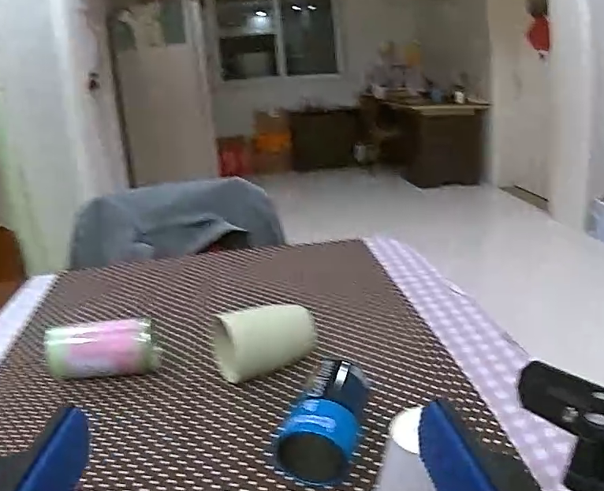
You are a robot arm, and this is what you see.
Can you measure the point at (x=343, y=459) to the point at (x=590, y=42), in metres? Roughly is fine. 3.3
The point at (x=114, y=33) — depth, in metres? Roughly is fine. 3.4
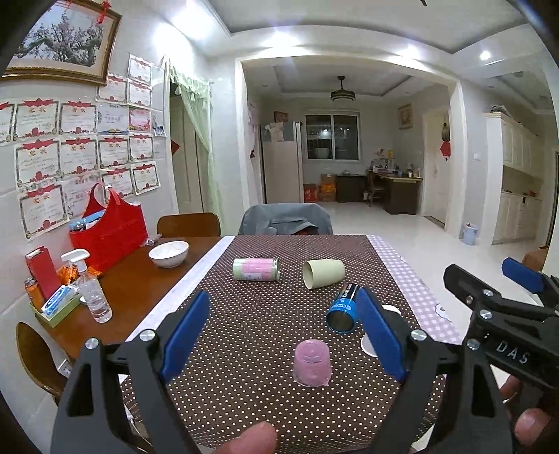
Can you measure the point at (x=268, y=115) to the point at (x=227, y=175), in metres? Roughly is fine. 2.4
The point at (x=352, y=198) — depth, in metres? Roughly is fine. 4.7
